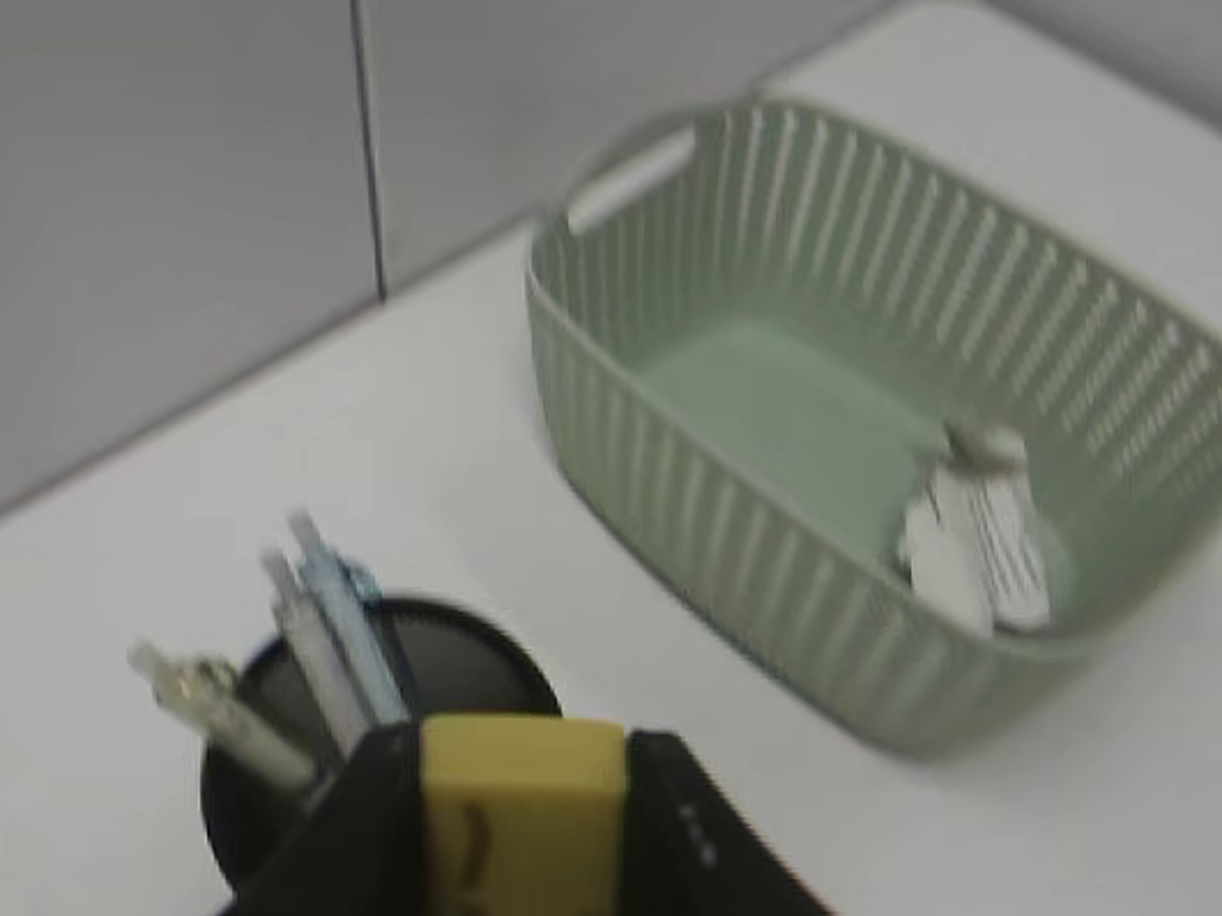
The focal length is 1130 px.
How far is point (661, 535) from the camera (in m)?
0.368
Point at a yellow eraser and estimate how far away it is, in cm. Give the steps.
Pixel: (523, 792)
Edge pixels: (430, 881), (616, 885)
Size in the image = √((616 − 430)² + (885 − 881)²) = 186 px
Real size ≈ 1.8 cm
Distance from the camera = focal length × real size ÷ size in the image = 1130 × 1.8 ÷ 186 = 10.9 cm
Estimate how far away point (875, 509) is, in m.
0.419
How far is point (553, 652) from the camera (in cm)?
38.3
